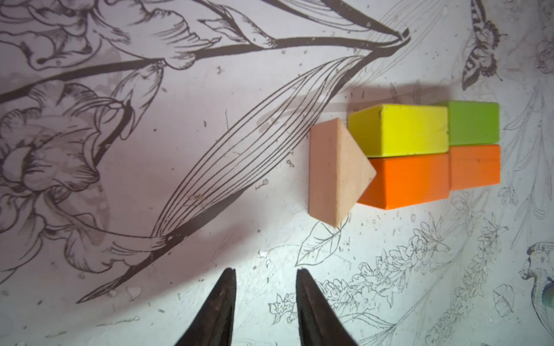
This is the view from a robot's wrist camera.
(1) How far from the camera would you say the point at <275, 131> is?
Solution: Approx. 126 mm.
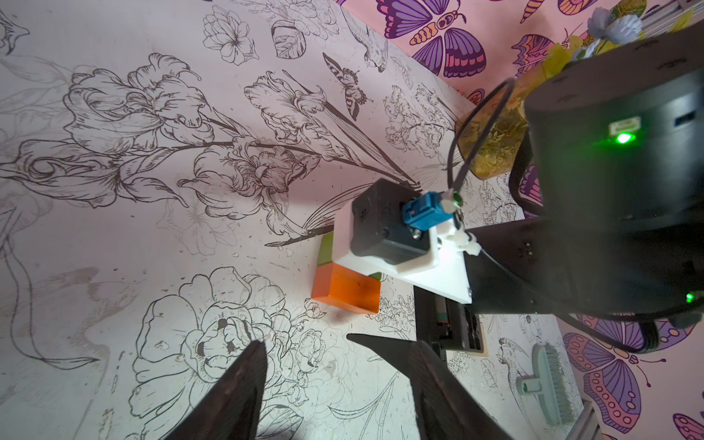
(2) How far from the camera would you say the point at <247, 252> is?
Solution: Approx. 208 mm.
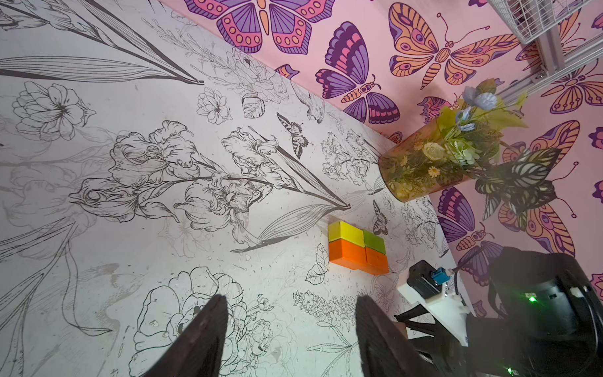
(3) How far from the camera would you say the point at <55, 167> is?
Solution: Approx. 193 mm.
